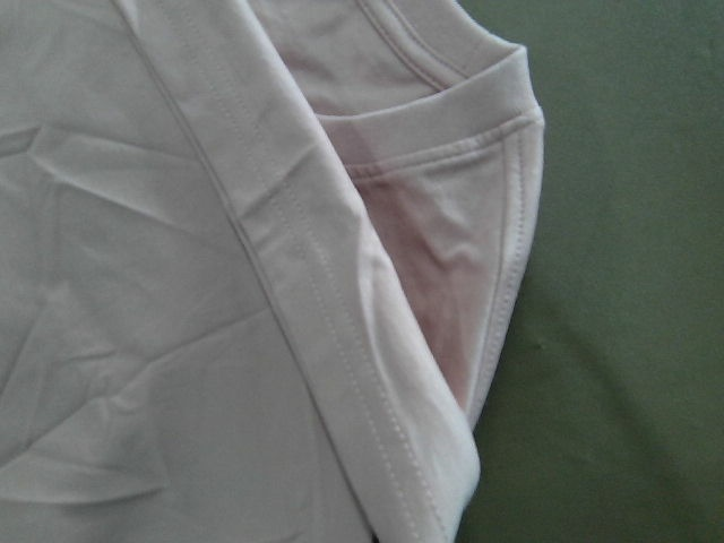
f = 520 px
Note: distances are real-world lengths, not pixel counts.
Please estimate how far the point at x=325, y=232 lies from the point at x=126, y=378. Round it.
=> 9 centimetres.
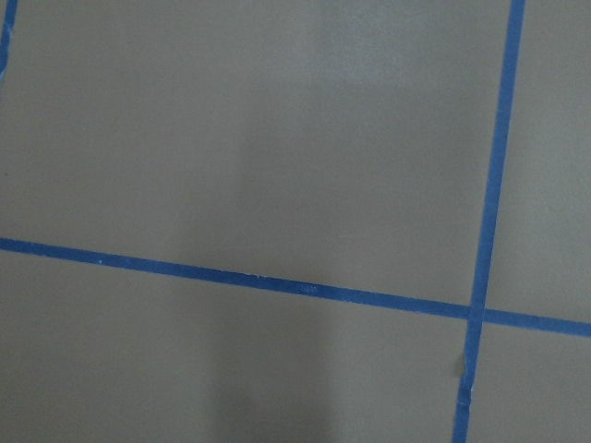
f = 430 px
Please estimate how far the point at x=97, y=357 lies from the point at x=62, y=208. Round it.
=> 12 centimetres.
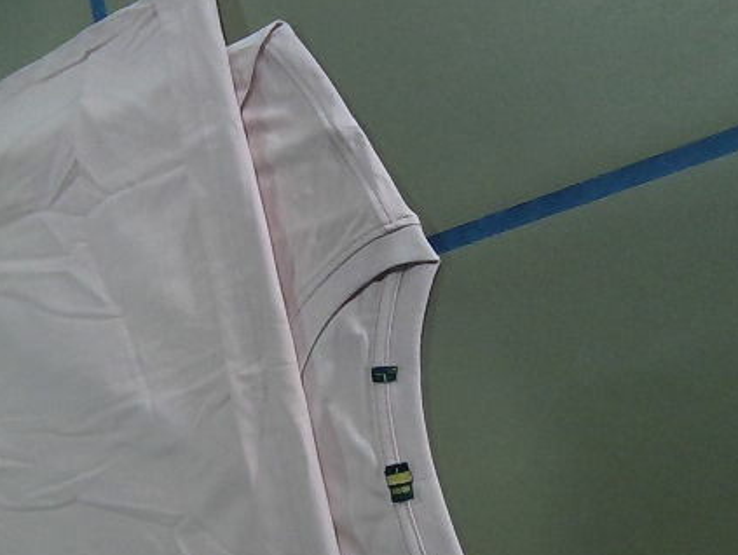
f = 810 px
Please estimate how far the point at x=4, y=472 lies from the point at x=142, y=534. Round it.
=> 10 centimetres.
